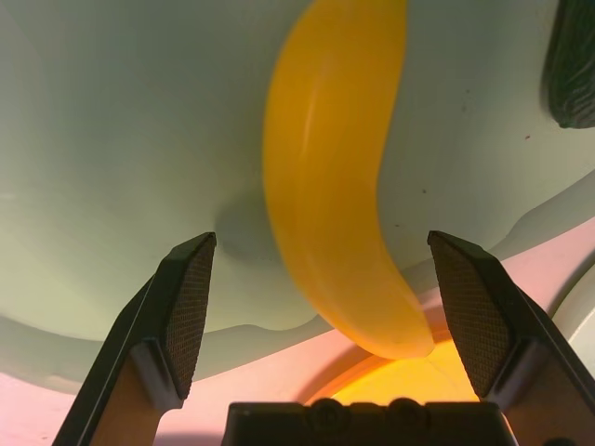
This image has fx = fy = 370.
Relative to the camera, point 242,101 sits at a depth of 12 cm.
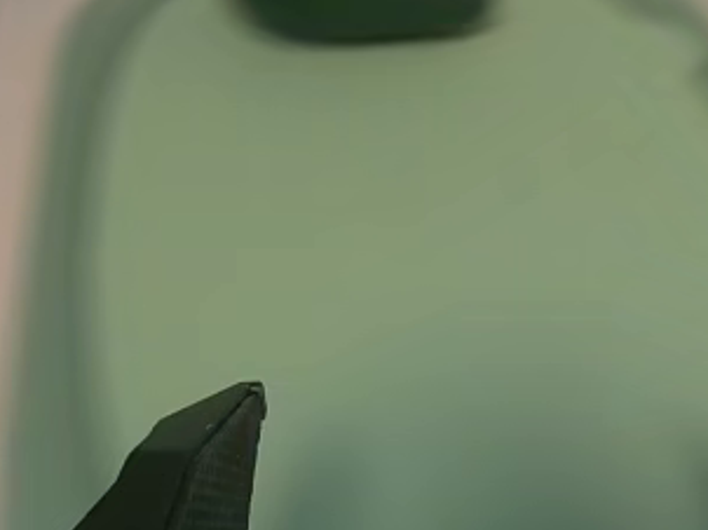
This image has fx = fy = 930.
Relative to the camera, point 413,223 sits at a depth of 25 cm.
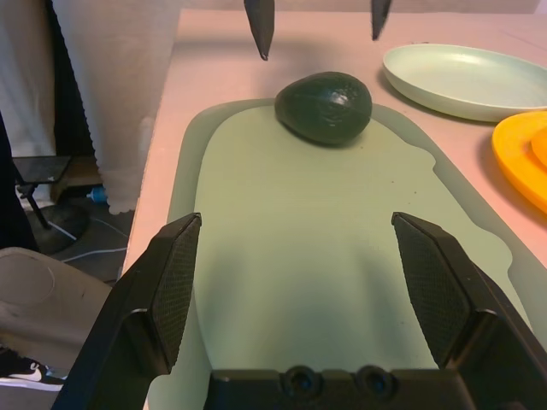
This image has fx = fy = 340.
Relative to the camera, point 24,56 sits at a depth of 93 cm.
